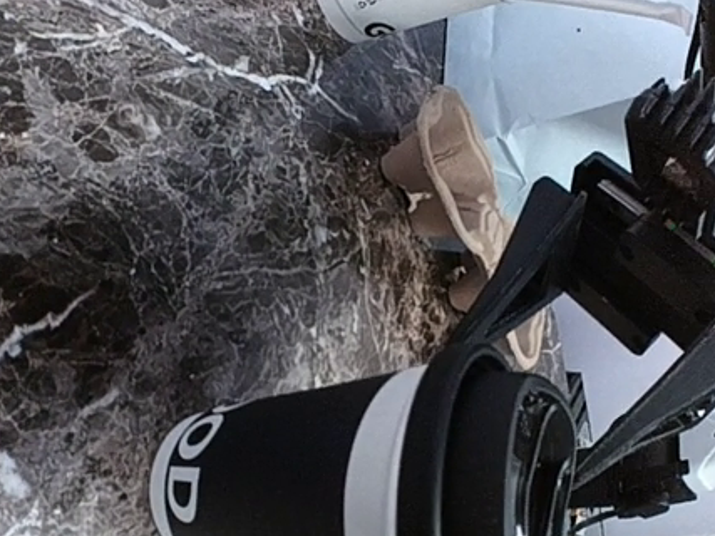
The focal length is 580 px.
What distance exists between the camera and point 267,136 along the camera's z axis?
0.908ft

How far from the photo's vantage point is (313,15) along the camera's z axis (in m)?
0.336

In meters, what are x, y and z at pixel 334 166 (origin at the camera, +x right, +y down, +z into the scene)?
(-0.013, -0.057, 0.321)

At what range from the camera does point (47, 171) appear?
0.174 meters

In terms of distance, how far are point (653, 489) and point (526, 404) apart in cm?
41.9

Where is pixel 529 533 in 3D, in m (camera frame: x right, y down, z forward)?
(0.043, 0.064, 0.125)

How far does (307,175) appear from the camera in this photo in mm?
298

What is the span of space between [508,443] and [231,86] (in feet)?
0.692

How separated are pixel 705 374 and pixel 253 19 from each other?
26.7 cm

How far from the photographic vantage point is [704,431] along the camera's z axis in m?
0.433

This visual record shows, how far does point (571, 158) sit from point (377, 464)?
365 mm

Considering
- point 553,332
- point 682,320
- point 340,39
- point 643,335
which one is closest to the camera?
point 682,320

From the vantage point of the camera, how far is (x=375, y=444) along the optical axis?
5.00 inches

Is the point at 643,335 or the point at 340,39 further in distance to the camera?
the point at 340,39

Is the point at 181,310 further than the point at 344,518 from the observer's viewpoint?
Yes

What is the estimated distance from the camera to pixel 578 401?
27.55 inches

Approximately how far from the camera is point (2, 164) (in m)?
0.159

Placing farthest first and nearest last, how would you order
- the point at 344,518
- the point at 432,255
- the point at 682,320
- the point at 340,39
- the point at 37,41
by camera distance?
the point at 432,255
the point at 340,39
the point at 682,320
the point at 37,41
the point at 344,518

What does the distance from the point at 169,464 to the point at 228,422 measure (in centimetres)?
2.8

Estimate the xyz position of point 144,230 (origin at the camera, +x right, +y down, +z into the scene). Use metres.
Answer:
(-0.079, -0.014, 0.205)

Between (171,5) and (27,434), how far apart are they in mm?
192

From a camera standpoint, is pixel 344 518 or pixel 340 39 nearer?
pixel 344 518

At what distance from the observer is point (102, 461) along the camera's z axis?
17.0 centimetres
